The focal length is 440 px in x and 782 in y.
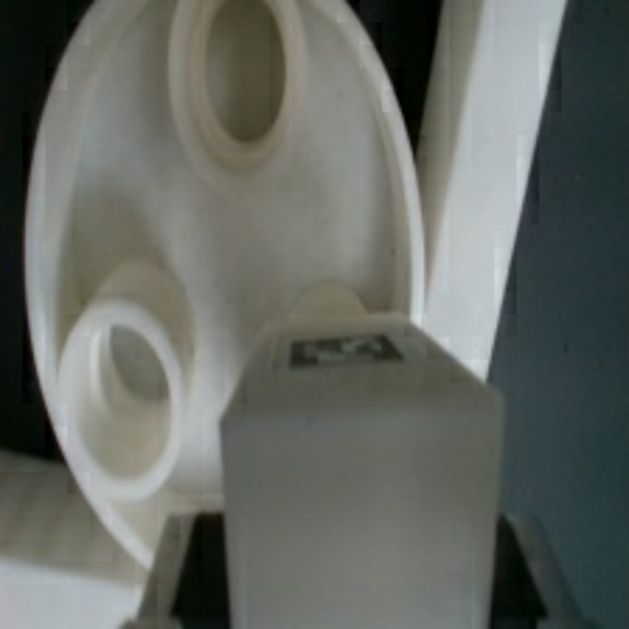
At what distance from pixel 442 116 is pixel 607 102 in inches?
2.50

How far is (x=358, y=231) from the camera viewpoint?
0.447 feet

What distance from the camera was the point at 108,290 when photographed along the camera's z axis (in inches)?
4.78

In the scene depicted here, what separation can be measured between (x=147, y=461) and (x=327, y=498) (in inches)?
3.34

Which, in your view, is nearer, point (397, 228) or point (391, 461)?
point (391, 461)

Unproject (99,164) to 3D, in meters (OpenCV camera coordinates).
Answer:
(-0.063, -0.023, 0.128)

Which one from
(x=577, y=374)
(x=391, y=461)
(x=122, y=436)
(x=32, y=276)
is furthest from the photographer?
(x=577, y=374)

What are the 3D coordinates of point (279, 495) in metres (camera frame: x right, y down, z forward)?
(-0.006, 0.015, 0.062)

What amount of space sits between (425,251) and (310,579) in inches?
2.96

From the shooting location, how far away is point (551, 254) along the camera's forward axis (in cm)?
15.4

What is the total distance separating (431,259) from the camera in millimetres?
122

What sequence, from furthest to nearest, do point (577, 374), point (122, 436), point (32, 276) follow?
point (577, 374), point (122, 436), point (32, 276)

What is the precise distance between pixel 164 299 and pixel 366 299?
0.06 m

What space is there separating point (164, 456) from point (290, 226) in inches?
2.06

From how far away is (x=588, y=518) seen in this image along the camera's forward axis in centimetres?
17.5

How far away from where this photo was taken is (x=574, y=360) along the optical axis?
0.532ft

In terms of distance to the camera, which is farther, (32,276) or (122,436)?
(122,436)

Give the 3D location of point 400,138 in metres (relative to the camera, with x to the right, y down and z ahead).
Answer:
(0.021, -0.024, 0.112)

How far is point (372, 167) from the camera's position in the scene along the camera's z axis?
132 millimetres

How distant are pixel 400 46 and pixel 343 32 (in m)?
0.04

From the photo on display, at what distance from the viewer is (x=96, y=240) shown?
131mm

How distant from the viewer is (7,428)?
148 mm

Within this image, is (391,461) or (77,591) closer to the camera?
(391,461)
